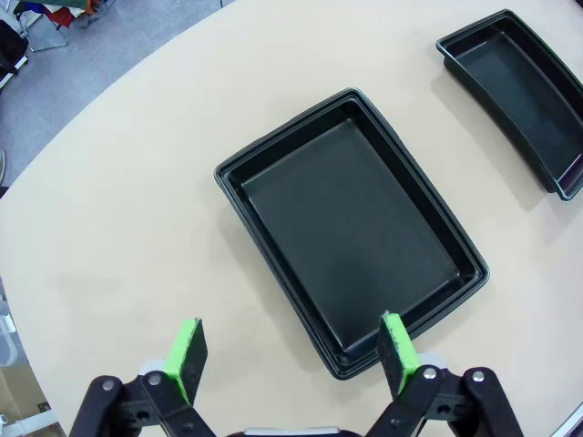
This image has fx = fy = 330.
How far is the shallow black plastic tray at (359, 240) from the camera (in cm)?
24.8
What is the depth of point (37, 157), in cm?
32.2
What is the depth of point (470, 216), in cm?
25.4
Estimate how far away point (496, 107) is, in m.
0.242
